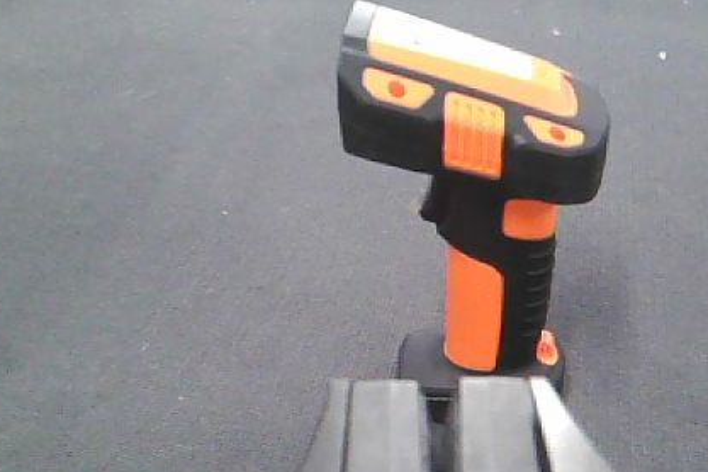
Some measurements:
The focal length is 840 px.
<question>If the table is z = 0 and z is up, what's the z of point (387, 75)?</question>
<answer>6.9 inches</answer>
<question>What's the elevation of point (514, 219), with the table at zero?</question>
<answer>4.4 inches</answer>
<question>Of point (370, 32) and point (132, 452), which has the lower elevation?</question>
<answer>point (132, 452)</answer>
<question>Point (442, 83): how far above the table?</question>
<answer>6.7 inches</answer>
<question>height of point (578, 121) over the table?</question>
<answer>6.1 inches</answer>
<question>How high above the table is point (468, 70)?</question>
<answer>6.8 inches</answer>
